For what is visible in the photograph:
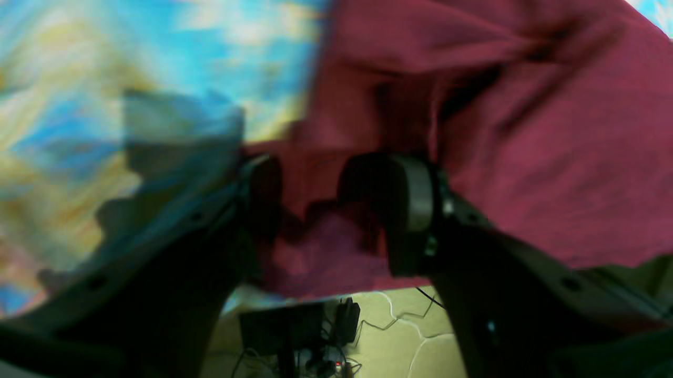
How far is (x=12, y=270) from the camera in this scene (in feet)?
0.390

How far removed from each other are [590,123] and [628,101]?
2.2 cm

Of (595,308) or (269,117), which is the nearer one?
(595,308)

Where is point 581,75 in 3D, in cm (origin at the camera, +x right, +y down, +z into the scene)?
(10.9, -5.3, 12.8)

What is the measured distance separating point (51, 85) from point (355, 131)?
4.44 inches

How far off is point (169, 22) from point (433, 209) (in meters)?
0.114

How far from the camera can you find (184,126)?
0.116 meters

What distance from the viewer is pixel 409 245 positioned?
3.55 inches

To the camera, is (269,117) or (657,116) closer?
(269,117)

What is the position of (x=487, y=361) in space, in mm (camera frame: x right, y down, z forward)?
(37, 44, 73)

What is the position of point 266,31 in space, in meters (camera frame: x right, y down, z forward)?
(-0.029, -0.062, 0.111)

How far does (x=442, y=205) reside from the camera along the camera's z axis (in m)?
0.085

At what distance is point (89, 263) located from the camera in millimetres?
126

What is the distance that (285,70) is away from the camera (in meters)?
0.117

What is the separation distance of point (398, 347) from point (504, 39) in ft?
4.910

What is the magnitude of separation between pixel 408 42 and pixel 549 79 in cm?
6.8

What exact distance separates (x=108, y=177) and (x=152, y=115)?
0.032 meters

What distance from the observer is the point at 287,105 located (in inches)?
4.77

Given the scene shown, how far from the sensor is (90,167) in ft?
0.372

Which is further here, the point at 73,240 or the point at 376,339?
the point at 376,339

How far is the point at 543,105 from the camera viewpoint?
0.423 feet

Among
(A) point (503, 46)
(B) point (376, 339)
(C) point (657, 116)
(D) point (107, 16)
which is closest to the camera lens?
(D) point (107, 16)

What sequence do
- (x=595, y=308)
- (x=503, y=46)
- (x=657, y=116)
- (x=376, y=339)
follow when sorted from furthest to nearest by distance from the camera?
(x=376, y=339) > (x=657, y=116) > (x=503, y=46) > (x=595, y=308)
